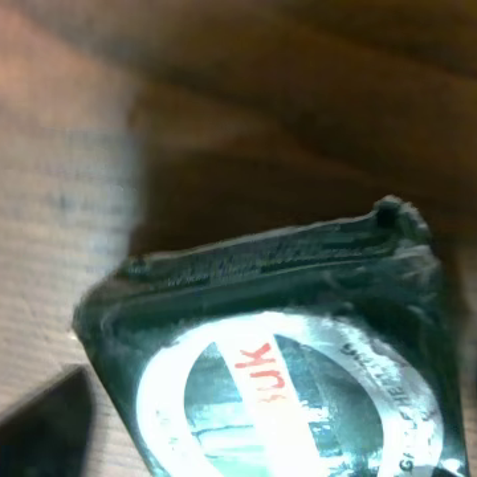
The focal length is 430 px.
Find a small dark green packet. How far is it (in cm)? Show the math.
Position in the image: (266, 339)
Edges: (106, 389), (450, 332)
Size in the image = √((450 - 106)² + (389 - 332)²) = 349 px
Real size ≈ 5.8 cm
Depth = focal length × real size / size in the image = 430 × 5.8 / 349 = 7.1 cm
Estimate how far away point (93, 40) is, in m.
0.075
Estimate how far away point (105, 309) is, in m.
0.072
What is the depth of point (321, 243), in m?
0.070
